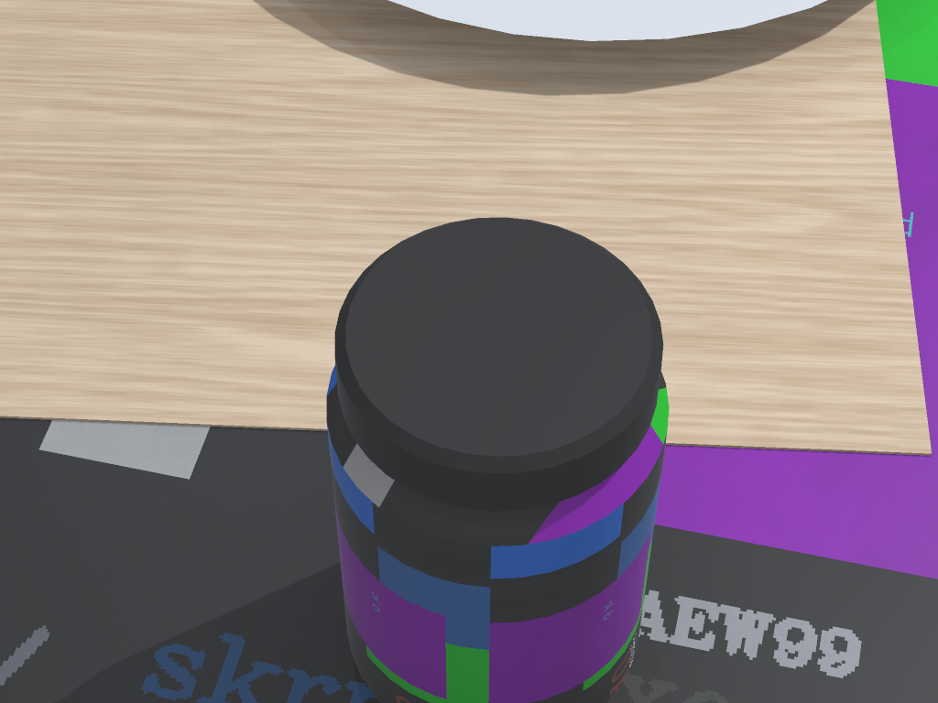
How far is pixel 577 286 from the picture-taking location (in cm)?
33.3

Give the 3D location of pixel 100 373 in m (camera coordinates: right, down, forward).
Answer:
(-0.086, 0.005, 0.447)

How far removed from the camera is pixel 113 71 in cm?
51.1

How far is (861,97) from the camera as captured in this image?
19.87 inches

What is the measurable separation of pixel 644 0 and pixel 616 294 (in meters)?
0.20

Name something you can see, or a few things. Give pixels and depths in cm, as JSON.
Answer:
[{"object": "jar", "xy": [496, 464], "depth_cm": 31.0}]

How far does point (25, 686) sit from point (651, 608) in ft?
0.43

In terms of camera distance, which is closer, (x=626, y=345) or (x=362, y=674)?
(x=626, y=345)

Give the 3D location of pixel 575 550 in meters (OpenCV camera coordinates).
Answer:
(0.018, 0.034, 0.330)

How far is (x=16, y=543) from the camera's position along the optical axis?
41.9 centimetres

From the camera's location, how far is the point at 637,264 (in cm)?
46.8

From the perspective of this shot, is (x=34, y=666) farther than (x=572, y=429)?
Yes

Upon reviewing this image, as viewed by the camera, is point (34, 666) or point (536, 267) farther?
point (34, 666)

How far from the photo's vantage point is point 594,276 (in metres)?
0.33

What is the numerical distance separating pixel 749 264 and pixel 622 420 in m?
0.16

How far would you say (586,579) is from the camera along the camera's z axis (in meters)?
0.34

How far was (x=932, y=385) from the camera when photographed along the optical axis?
44.6cm

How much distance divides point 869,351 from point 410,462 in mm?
173
